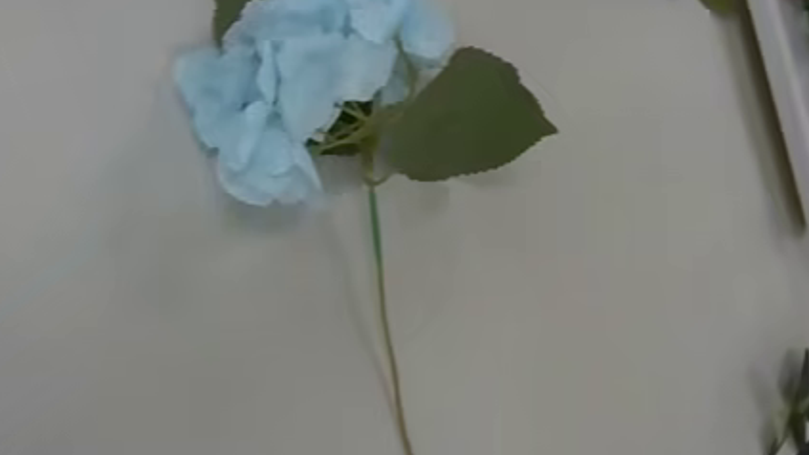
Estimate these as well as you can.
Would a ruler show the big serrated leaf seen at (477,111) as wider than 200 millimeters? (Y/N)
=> N
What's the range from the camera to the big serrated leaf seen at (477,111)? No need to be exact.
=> Around 17 inches.
